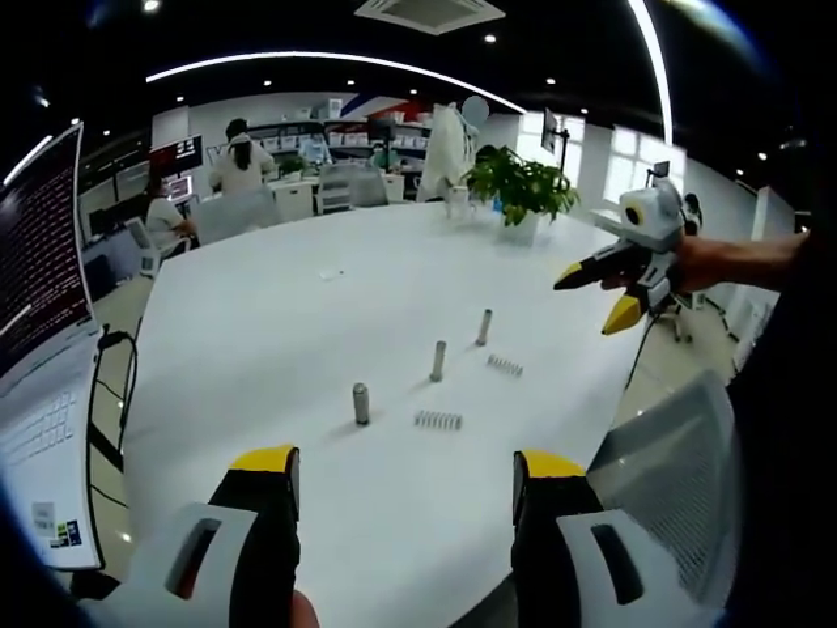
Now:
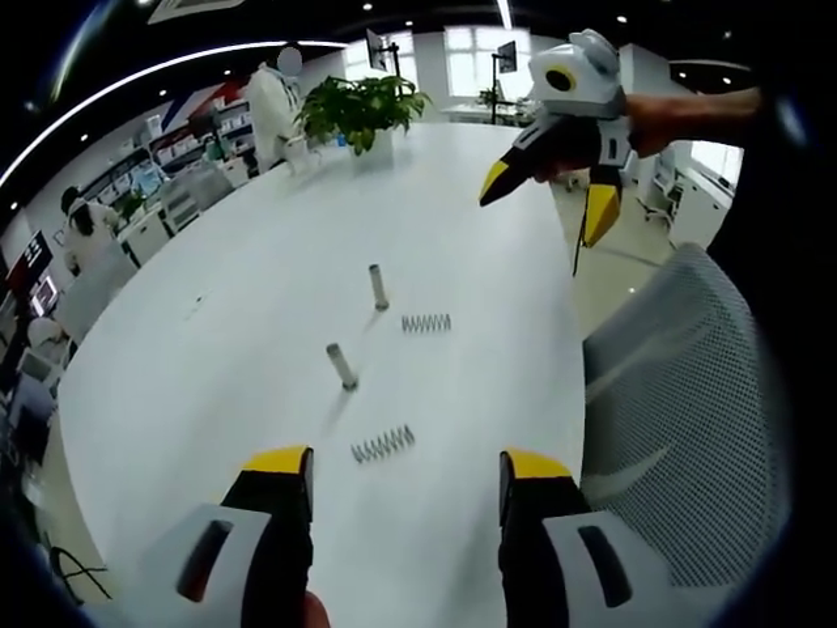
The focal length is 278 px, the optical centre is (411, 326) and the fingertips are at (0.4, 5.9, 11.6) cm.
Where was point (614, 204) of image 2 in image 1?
[634, 312]
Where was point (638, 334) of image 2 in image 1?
[649, 436]
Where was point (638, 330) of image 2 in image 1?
[650, 433]
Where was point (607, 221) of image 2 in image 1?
[624, 322]
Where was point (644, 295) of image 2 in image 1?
[662, 405]
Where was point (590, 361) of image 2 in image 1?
[606, 447]
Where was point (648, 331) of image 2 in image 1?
[657, 436]
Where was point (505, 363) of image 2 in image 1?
[546, 414]
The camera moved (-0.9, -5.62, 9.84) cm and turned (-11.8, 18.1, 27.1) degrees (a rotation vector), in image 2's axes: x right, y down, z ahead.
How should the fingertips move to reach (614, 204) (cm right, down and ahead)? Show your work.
Match in image 1: (634, 312)
Lens distortion: too large to triangulate
Depth by eye ≈ 13.8 cm
Right of the camera ≈ 13.8 cm
Down from the camera ≈ -8.3 cm
Offset = (right, down, depth) − fingertips = (13.8, -8.3, 13.8) − (0.4, 5.9, 11.6) = (13.4, -14.2, 2.2) cm
If I closed now, would that point be between the fingertips? no
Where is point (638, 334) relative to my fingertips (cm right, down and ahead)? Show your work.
Match in image 1: (649, 436)
Lens distortion: too large to triangulate
Depth by eye ≈ 19.8 cm
Right of the camera ≈ 21.6 cm
Down from the camera ≈ 0.8 cm
Offset = (right, down, depth) − fingertips = (21.6, 0.8, 19.8) − (0.4, 5.9, 11.6) = (21.2, -5.1, 8.2) cm
If I closed now, would that point be between the fingertips? no
